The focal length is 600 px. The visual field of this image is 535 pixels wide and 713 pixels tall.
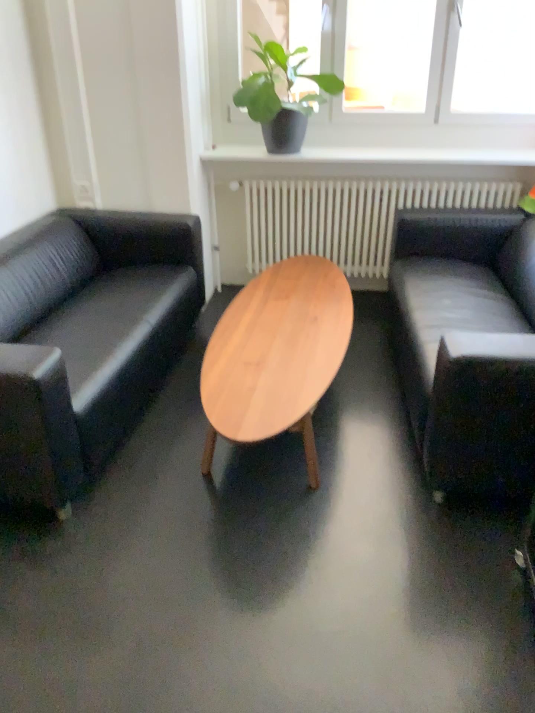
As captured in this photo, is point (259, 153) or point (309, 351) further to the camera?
point (259, 153)

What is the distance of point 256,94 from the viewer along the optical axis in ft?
11.5

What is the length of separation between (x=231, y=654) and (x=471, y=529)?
0.94 metres

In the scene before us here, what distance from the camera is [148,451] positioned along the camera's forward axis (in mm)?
2516

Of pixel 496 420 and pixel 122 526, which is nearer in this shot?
pixel 496 420

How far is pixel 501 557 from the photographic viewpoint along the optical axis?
1.98m

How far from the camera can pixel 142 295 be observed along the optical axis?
2.93m

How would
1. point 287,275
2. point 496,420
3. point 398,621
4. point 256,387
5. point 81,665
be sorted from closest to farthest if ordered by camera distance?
point 81,665, point 398,621, point 496,420, point 256,387, point 287,275

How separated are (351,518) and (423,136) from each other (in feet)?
8.01

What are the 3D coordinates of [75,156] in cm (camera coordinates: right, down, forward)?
(-108, -109, 338)

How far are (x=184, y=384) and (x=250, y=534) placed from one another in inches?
46.2

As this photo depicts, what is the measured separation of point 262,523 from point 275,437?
45 centimetres

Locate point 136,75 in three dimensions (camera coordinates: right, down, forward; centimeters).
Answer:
(-68, -142, 312)

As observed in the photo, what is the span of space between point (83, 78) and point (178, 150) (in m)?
0.61

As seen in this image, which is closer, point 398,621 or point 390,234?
point 398,621

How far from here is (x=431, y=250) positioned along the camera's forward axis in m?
3.27

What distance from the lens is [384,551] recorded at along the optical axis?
6.57ft

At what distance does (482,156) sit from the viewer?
3.46 metres

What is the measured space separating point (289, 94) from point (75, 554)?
2638 millimetres

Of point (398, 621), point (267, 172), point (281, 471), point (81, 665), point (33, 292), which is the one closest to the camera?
point (81, 665)

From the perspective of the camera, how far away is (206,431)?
2449mm

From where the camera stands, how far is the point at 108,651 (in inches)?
66.2

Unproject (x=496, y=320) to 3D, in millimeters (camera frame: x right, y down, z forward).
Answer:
(985, -122, 2570)
